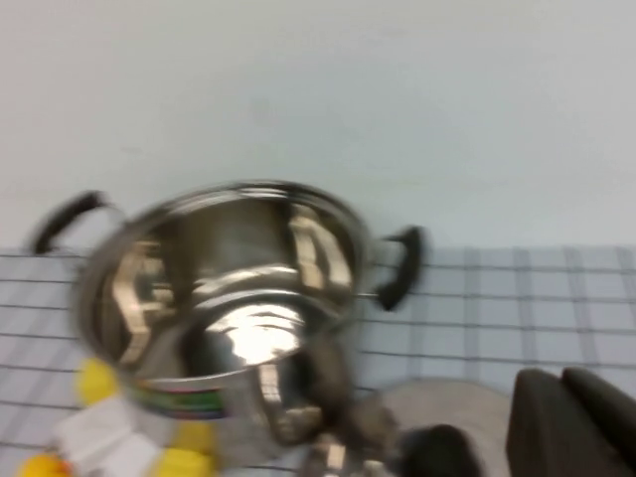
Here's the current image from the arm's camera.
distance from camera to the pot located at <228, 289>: 590 mm
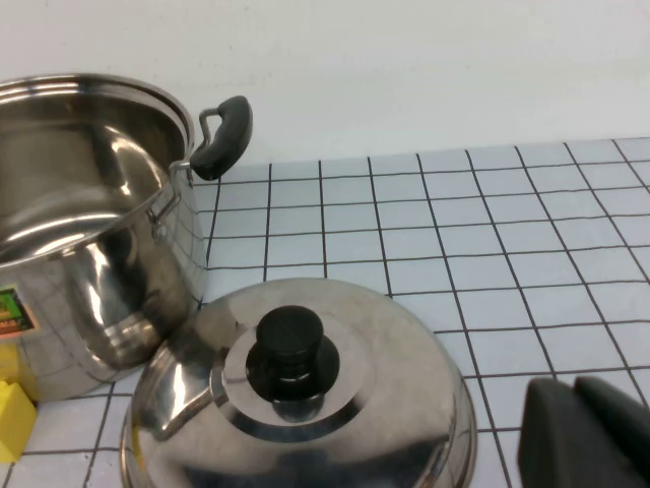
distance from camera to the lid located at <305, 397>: 341 mm
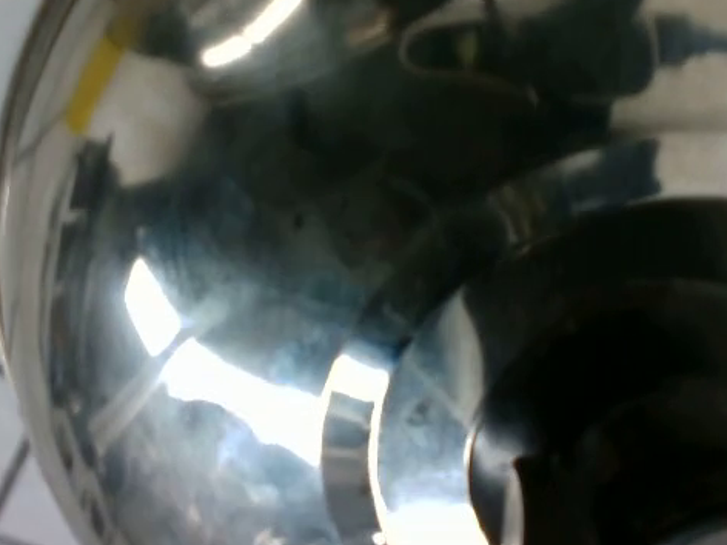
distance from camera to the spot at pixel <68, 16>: 143 mm
